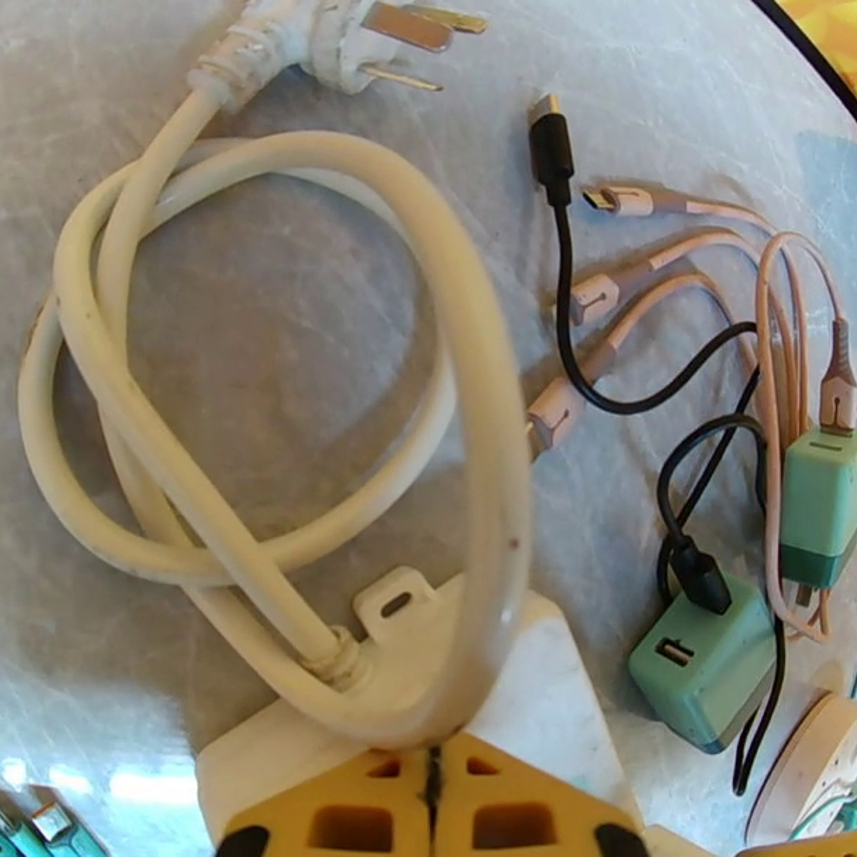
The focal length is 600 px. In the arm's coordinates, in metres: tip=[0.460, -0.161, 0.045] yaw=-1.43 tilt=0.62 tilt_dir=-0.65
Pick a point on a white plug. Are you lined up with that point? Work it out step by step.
White plug: at (343, 40)
Spot straight below the gripper: (361, 671)
Gap right in the picture ≈ -0.014 m
Gap up in the picture ≈ 0.122 m
Picture right, in the arm's axes = (cos(yaw), sin(yaw)) = (cos(-1.43), sin(-1.43)) = (0.140, -0.990)
Picture up, in the arm's axes = (-sin(yaw), cos(yaw)) = (0.990, 0.140)
Move = gap right * picture right + gap up * picture up = -0.014 * (0.140, -0.990) + 0.122 * (0.990, 0.140) = (0.119, 0.031) m
Goal = tip + move = (0.460, -0.161) + (0.119, 0.031) = (0.579, -0.130) m
Length of the move = sqrt(0.119^2 + 0.031^2) = 0.123 m
Lined up (within 0.02 m)? 0.123 >= 0.02, so no
